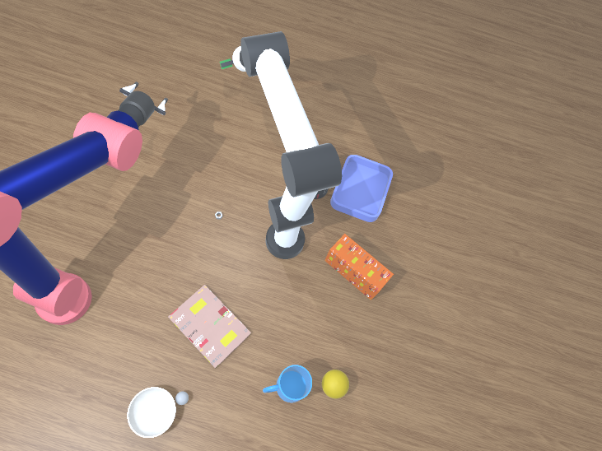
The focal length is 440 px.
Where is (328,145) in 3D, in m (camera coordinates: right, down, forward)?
(0.051, -0.150, 0.834)

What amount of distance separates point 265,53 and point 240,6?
82.6 cm

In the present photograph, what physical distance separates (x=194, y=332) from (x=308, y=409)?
0.346 m

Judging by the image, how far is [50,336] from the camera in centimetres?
111.1

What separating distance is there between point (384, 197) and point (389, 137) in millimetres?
254

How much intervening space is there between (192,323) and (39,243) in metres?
0.482

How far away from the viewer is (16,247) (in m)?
0.825

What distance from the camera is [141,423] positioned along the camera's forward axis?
41.19 inches

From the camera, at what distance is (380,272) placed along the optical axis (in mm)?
1185

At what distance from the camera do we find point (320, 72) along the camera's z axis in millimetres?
1571

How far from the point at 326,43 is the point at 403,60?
11.47 inches

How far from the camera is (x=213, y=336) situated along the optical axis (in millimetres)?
1144

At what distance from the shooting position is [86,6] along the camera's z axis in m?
1.580

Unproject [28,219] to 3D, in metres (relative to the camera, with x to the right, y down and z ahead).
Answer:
(-0.759, -0.017, 1.232)

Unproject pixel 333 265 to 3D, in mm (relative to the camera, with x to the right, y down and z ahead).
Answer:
(91, 113, 1257)

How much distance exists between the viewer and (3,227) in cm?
74.8

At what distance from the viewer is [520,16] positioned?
1812mm

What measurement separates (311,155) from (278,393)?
0.615 m
